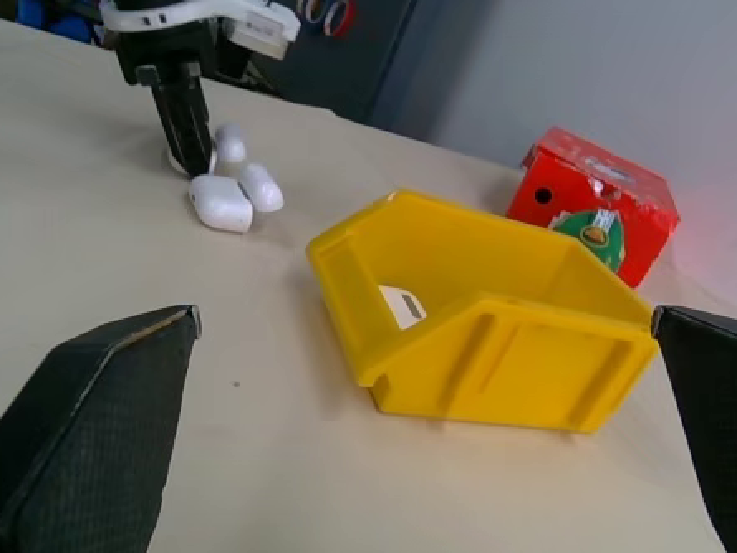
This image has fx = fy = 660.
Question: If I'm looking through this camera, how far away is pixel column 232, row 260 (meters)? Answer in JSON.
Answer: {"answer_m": 0.414}

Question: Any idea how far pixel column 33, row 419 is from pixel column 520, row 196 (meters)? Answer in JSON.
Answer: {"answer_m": 0.633}

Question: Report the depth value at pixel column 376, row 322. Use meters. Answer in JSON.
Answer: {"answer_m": 0.310}

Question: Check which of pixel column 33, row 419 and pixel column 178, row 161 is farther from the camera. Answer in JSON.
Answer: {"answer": "pixel column 178, row 161"}

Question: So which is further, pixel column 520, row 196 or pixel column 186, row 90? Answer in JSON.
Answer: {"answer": "pixel column 520, row 196"}

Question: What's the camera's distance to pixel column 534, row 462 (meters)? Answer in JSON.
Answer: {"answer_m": 0.354}

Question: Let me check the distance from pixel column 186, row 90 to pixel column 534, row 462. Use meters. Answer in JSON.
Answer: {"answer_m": 0.307}

